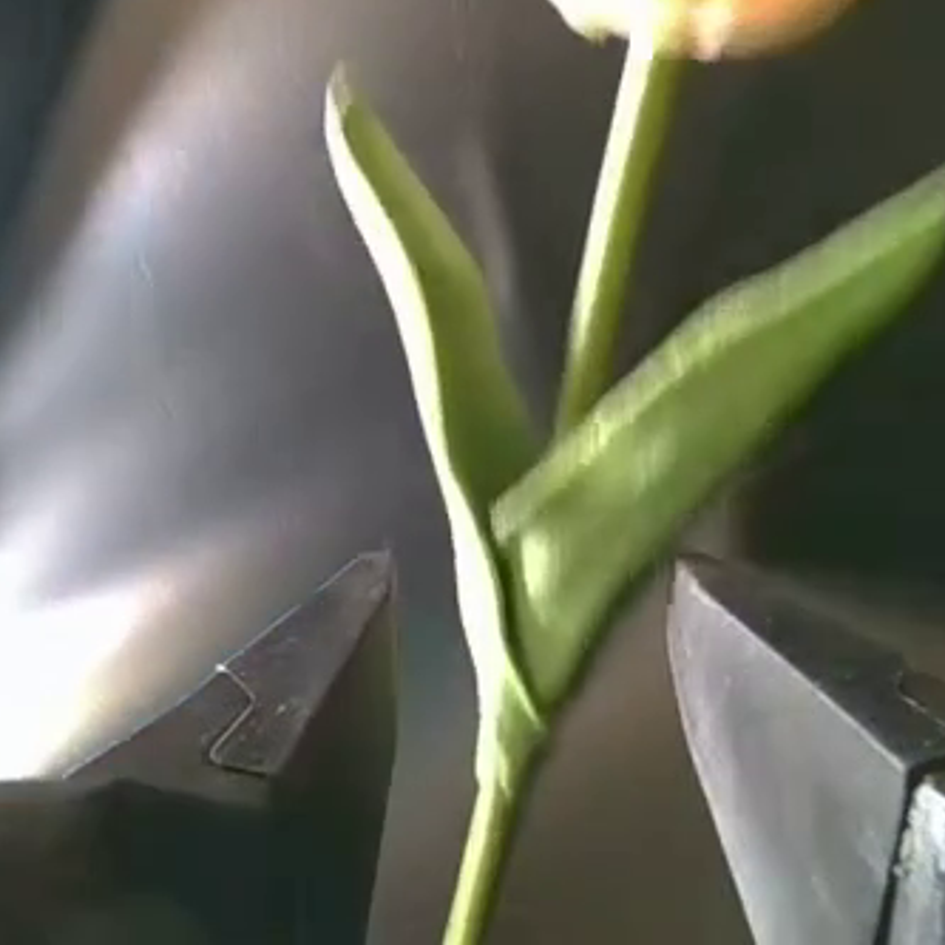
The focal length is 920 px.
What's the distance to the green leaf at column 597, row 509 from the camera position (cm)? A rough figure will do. 11
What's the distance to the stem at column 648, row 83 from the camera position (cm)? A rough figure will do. 10
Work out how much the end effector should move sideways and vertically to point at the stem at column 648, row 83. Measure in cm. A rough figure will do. right by 1; up by 6
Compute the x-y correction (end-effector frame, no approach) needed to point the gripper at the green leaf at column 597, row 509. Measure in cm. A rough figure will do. right by 0; up by 1
